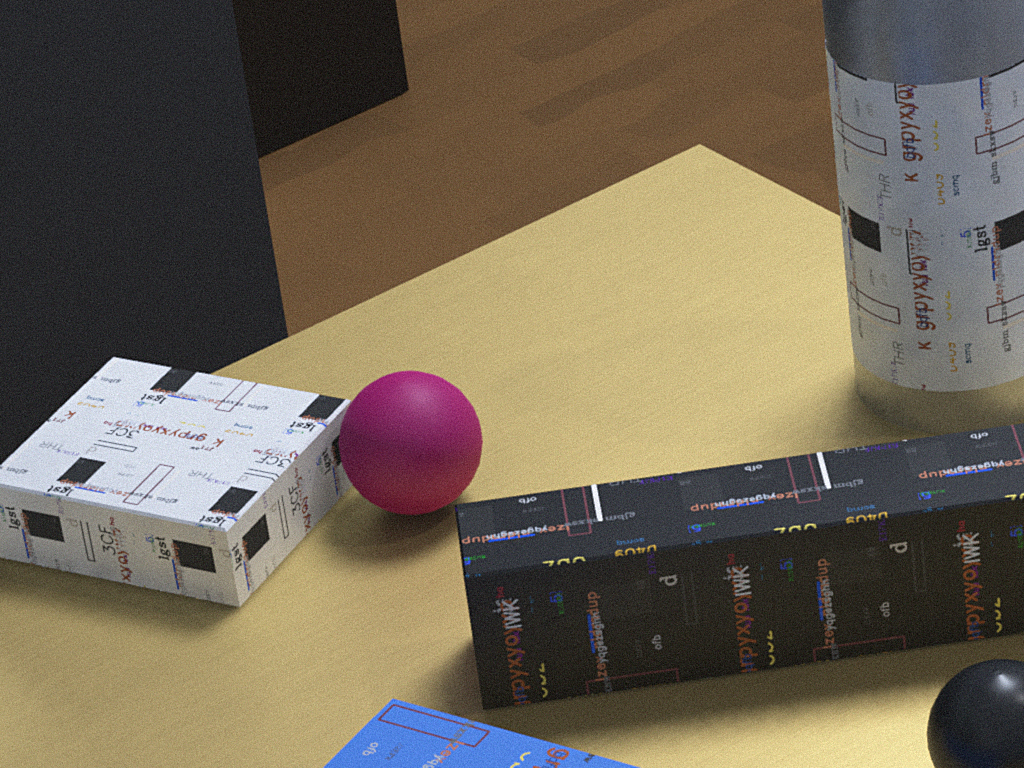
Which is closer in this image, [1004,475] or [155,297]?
[1004,475]

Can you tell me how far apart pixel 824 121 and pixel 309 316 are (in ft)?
1.272

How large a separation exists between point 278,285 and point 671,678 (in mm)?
635

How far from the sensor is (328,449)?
4.215 ft

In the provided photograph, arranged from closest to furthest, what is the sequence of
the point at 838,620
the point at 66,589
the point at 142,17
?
1. the point at 838,620
2. the point at 66,589
3. the point at 142,17

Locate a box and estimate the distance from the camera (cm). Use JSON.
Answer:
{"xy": [173, 480], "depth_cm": 126.4}

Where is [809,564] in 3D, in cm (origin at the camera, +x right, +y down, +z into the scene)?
(8.2, 4.9, 117.9)

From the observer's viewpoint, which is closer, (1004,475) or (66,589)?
(1004,475)

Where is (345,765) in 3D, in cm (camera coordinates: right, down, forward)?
(-4.3, 10.0, 112.1)

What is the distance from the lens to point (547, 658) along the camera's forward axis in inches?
46.76

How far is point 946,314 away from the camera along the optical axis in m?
1.266

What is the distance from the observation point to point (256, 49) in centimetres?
287.3

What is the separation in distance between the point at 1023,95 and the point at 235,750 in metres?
0.294

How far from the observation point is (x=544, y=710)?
3.912 ft

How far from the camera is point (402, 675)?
1215 millimetres

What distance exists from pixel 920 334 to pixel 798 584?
122 millimetres

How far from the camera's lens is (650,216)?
1422 millimetres

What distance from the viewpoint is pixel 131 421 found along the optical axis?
4.251 ft
